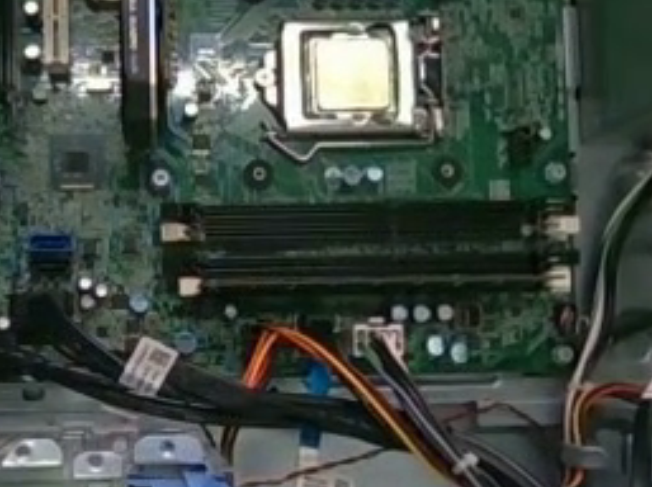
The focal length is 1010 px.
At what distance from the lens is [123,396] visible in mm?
333

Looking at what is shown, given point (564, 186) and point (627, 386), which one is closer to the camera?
point (627, 386)

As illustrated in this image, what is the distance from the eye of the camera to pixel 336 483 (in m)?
0.363

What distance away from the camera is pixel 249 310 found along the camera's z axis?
396 mm

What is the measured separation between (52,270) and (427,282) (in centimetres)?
14.8

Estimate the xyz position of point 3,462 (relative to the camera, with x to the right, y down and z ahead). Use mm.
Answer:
(-82, 56, 245)

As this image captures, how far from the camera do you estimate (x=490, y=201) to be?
1.379ft

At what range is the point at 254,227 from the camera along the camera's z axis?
0.400 meters

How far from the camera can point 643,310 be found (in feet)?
1.446

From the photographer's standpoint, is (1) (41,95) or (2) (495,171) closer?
(1) (41,95)

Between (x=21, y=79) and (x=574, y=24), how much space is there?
0.755 ft

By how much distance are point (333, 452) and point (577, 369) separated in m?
0.111

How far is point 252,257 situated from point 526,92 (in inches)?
5.27

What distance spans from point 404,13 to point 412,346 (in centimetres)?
13.5

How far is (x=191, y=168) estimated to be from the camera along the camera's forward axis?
1.329ft

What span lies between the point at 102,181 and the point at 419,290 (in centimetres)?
13.3

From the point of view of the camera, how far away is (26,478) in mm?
392

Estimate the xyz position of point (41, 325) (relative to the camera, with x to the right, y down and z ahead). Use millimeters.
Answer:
(-106, 31, 364)

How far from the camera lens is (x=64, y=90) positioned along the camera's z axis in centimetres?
39.8

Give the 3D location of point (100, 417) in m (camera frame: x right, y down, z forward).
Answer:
(-0.088, 0.068, 0.383)

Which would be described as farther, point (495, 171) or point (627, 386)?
point (495, 171)
